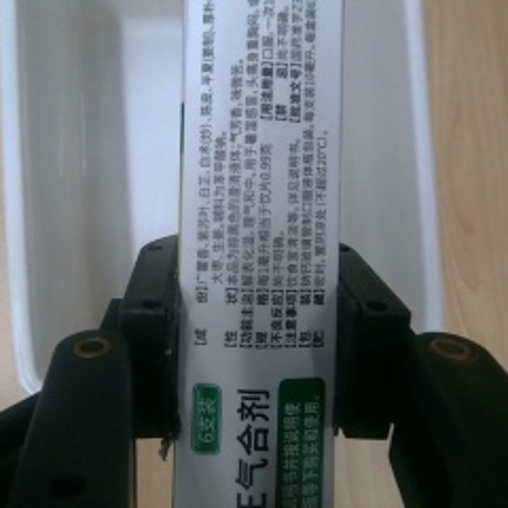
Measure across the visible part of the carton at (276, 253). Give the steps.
True size ≈ 3.0 cm
Endpoints: (179, 252), (338, 255)
Apparent size = √((338 - 179)² + (255 - 252)²) = 159 px
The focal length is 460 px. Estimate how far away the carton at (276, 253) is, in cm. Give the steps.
Distance = focal length · true size / apparent size = 460 · 3.0 / 159 = 8.7 cm
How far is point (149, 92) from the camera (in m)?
0.318
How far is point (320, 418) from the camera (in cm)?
8.4
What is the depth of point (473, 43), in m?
0.348
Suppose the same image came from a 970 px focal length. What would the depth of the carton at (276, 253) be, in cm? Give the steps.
Distance = focal length · true size / apparent size = 970 · 3.0 / 159 = 18.3 cm
